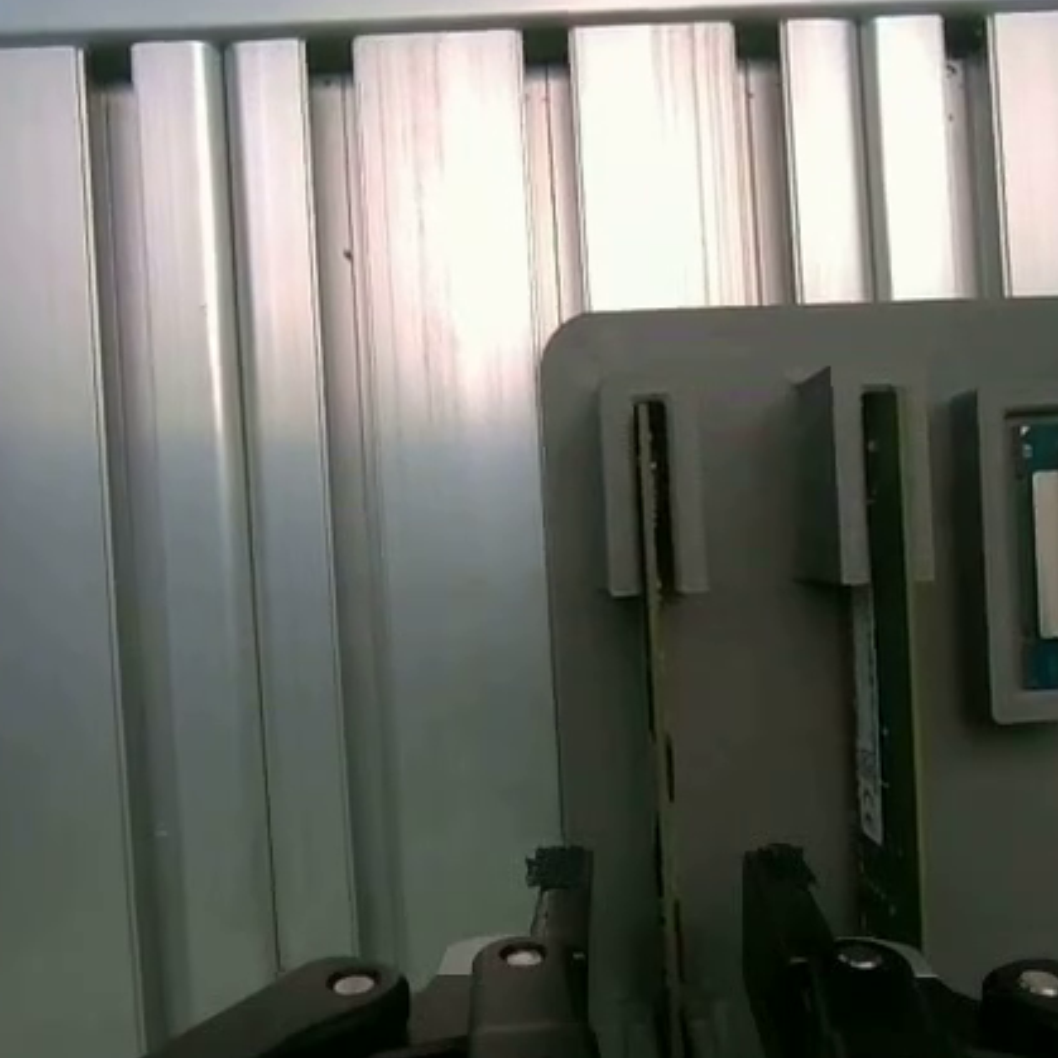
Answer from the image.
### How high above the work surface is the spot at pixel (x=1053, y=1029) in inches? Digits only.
3.7

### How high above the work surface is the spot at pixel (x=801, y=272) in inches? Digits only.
0.0

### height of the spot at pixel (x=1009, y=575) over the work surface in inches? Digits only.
0.8

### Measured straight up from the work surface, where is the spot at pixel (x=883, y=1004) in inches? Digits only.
3.6

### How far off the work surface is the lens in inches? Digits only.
7.3

